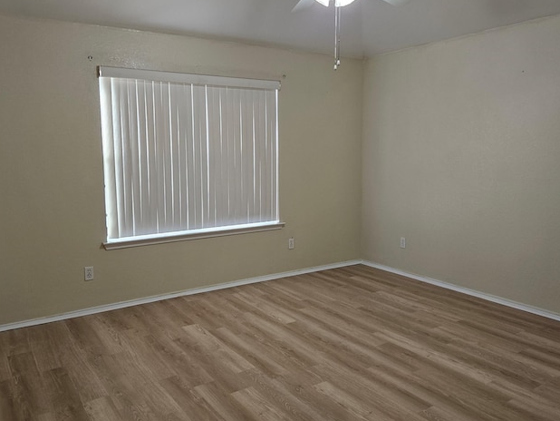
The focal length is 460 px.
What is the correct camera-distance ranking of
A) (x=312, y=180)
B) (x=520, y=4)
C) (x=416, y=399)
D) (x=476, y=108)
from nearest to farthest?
(x=416, y=399)
(x=520, y=4)
(x=476, y=108)
(x=312, y=180)

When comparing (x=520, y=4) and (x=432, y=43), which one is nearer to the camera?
(x=520, y=4)

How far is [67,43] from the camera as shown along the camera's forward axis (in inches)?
138

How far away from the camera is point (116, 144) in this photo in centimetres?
380

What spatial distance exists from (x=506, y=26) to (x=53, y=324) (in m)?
4.29

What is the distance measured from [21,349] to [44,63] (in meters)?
2.04

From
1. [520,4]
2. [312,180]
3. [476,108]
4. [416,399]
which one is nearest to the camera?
[416,399]

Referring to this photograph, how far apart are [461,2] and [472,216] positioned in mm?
1795

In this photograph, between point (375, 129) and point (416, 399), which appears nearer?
point (416, 399)

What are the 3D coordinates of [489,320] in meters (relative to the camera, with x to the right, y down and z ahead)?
(1.62, 0.85, 3.58)

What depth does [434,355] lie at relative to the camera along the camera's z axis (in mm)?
3008

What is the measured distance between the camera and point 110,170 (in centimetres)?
380

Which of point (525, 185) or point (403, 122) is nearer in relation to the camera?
point (525, 185)

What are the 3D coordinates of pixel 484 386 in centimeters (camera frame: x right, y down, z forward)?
(115, 99, 261)

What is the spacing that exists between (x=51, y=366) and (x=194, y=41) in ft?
9.14

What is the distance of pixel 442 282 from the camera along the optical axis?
4494 mm

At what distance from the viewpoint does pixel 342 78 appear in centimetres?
500

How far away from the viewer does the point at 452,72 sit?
423cm

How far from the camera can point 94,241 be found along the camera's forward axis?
12.4 ft

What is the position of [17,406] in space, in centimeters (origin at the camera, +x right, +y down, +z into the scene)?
(-138, 102, 245)

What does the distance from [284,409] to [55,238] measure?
2283 millimetres

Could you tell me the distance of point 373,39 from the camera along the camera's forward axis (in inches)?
179

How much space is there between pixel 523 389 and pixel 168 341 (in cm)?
223
